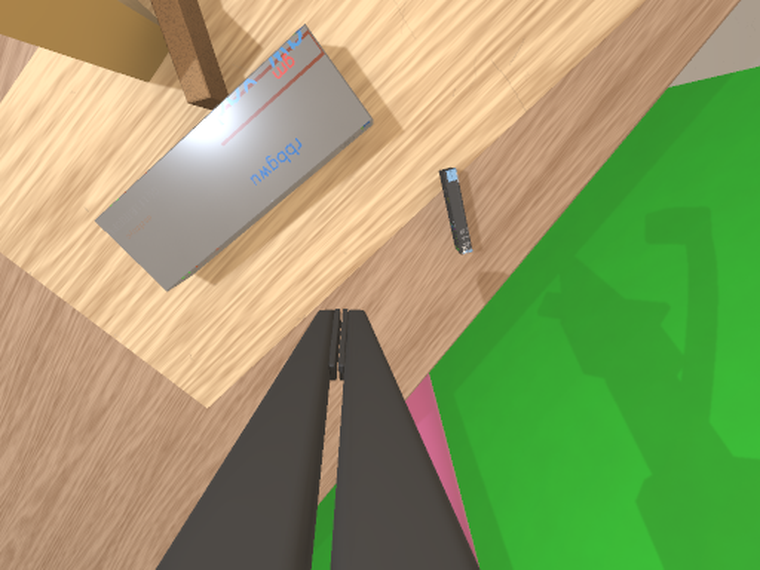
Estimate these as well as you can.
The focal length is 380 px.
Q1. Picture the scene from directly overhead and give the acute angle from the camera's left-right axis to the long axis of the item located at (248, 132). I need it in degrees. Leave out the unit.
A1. 38

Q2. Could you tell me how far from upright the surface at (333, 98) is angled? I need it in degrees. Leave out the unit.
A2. 90

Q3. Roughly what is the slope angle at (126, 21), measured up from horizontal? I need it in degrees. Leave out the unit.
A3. 90

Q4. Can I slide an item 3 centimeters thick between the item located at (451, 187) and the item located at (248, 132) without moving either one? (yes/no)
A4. yes

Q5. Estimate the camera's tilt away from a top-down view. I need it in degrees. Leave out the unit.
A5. 19

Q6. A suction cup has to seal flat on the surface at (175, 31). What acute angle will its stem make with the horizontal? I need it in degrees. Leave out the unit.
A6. 90

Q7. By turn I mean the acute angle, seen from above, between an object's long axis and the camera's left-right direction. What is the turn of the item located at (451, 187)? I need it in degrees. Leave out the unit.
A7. 75

